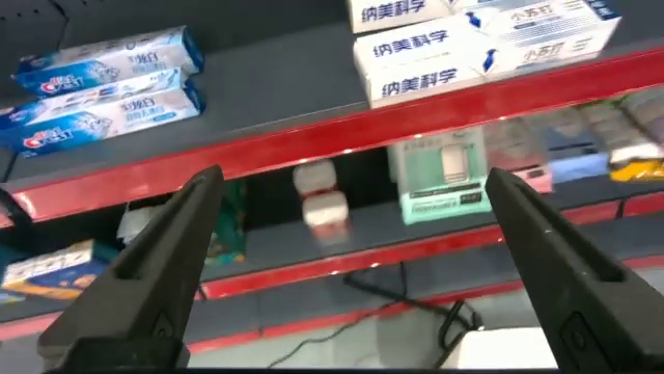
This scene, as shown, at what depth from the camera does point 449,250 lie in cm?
65.8

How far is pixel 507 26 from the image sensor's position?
0.961ft

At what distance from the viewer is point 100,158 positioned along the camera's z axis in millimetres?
337

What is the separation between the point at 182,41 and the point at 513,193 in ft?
1.165

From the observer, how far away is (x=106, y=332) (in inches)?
2.52

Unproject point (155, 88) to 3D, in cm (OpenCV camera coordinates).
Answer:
(-16.7, -9.8, 31.7)

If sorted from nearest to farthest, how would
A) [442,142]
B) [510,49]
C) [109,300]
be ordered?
[109,300], [510,49], [442,142]

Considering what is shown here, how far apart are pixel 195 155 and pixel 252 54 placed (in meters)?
0.134

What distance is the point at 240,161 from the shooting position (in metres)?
0.337

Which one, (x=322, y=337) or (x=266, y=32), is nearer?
(x=266, y=32)

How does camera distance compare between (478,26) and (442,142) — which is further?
(442,142)

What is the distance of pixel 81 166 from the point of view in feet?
1.101

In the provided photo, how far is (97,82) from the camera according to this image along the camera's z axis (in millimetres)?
373

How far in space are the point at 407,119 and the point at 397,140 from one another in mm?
25

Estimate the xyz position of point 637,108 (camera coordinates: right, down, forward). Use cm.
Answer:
(62.3, -17.2, 68.0)

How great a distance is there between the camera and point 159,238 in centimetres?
9.1

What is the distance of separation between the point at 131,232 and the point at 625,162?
0.911 m

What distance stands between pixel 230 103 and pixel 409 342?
33.83 inches

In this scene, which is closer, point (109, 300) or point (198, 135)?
point (109, 300)

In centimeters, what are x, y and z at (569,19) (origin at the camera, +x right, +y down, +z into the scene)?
(20.5, -15.0, 28.9)

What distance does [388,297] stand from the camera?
912 millimetres

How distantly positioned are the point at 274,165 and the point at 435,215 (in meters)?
0.397

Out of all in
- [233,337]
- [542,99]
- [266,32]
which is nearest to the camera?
[542,99]
